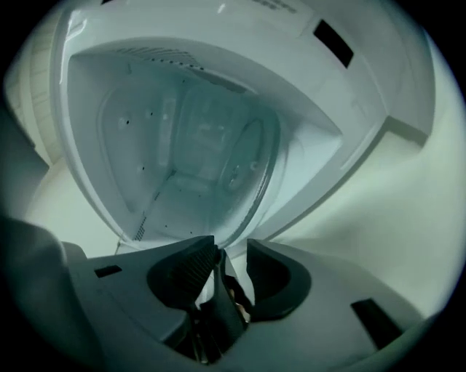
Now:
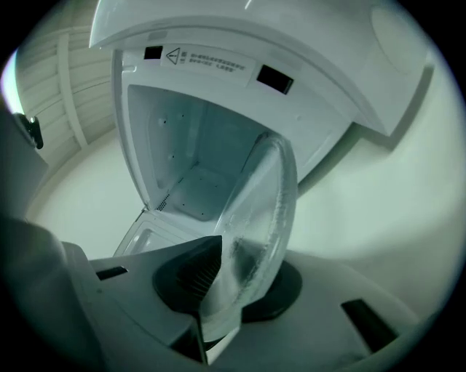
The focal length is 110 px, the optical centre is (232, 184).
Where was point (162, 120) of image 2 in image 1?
[124, 120]
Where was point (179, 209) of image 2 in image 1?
[162, 233]
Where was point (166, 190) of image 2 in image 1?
[141, 213]
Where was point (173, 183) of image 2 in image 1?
[148, 202]
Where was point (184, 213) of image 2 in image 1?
[169, 236]
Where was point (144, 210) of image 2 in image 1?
[120, 243]
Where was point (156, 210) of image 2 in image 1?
[135, 240]
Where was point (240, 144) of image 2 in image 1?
[222, 145]
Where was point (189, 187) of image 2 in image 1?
[169, 203]
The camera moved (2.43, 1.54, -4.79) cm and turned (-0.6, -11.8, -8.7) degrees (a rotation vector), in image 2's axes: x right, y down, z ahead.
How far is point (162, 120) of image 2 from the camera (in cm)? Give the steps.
Same point in image 1: (124, 120)
Lens distortion: too large to triangulate
Estimated depth ~ 16.3 cm
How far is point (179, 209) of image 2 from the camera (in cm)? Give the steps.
Same point in image 1: (162, 233)
Lens distortion: too large to triangulate
Estimated depth ~ 29.4 cm
